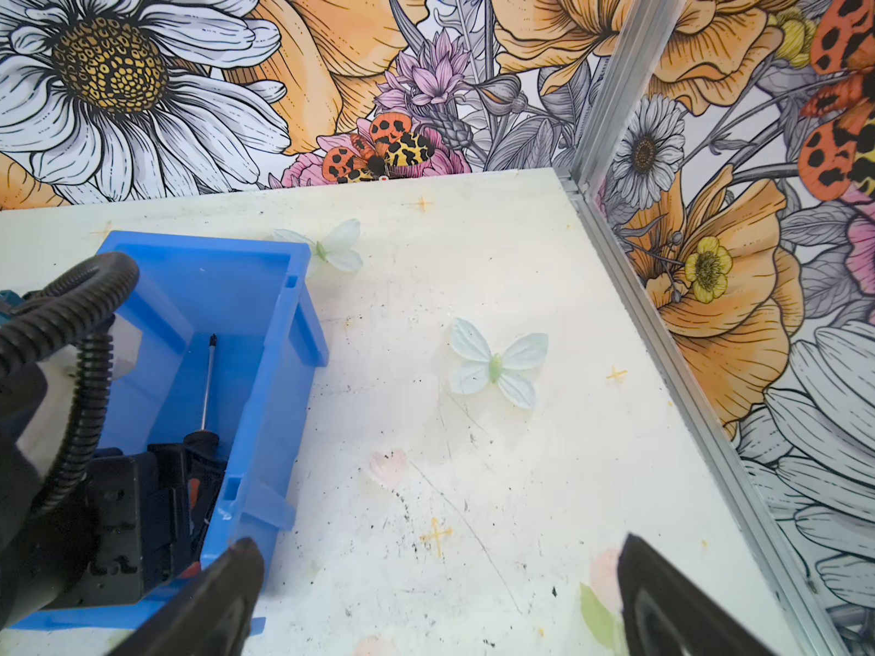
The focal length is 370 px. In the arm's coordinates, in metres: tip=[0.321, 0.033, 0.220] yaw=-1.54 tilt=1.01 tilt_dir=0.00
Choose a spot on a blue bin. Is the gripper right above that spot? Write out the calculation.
Blue bin: pixel (227, 288)
Going straight down, the gripper lands at: (424, 571)
Error right in the picture ≈ -0.175 m
Error up in the picture ≈ 0.201 m
Picture right, in the arm's axes = (cos(yaw), sin(yaw)) = (cos(-1.54), sin(-1.54)) = (0.031, -1.000)
Picture up, in the arm's axes = (-sin(yaw), cos(yaw)) = (1.000, 0.031)
Move = error right · picture right + error up · picture up = -0.175 · (0.031, -1.000) + 0.201 · (1.000, 0.031) = (0.196, 0.181) m
Target = tip + move = (0.321, 0.033) + (0.196, 0.181) = (0.517, 0.214) m
Length of the move = √(0.196² + 0.181²) = 0.267 m
Lined up (within 0.02 m)? 0.267 ≥ 0.02, so no
